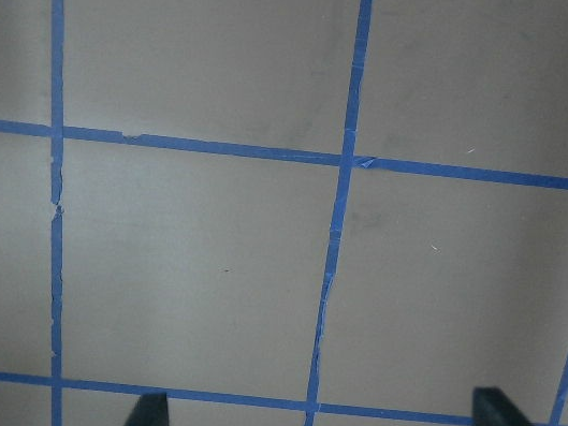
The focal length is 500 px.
- Depth of point (553, 396) from the viewer in mm? Number only.
= 473
- What distance is there between point (201, 186) and point (553, 396) in mm? Number only.
= 386
- From this vantage point, how far off is point (547, 399) in mm? Number only.
= 474
- Measure point (302, 37) to point (395, 310), straight line. (Unit: mm) Number only.
= 250
- Between point (219, 232) and point (252, 344), how far is it in mm? Number only.
= 112
- What's the distance to point (201, 186) from the camera position in mm? Number only.
= 424
